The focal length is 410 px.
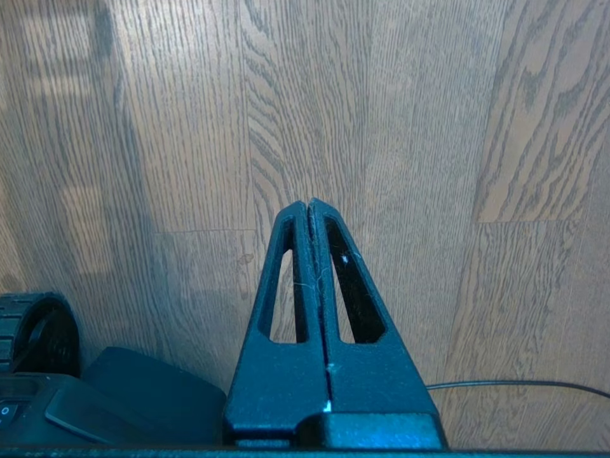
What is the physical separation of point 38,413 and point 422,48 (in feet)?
1.558

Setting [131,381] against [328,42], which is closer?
[328,42]

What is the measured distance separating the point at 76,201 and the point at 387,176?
0.362 m

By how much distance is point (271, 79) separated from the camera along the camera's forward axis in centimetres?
41.8

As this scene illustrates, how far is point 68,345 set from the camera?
495 mm

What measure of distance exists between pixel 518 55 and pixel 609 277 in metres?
0.302

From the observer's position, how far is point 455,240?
1.618ft

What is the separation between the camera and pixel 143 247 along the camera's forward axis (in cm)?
49.3

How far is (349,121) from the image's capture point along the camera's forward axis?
1.432 feet

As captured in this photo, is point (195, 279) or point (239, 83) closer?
point (239, 83)

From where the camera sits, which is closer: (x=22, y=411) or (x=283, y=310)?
(x=22, y=411)

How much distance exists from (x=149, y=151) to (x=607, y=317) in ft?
1.987

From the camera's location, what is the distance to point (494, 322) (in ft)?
1.780

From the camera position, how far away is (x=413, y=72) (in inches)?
16.48

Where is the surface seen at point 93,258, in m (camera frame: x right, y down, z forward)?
(-0.268, 0.038, 0.498)

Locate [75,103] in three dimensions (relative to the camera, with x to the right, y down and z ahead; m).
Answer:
(-0.246, -0.134, 0.420)

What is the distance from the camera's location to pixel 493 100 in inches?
17.00

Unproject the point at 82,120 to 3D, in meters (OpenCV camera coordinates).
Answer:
(-0.242, -0.117, 0.428)

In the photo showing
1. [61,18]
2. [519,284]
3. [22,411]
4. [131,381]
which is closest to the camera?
[22,411]

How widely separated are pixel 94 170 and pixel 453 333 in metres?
0.486

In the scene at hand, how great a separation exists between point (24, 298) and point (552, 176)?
0.616 metres

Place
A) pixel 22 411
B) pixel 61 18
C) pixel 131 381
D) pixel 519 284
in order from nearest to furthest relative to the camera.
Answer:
pixel 22 411 < pixel 61 18 < pixel 131 381 < pixel 519 284

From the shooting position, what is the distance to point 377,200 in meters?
0.472
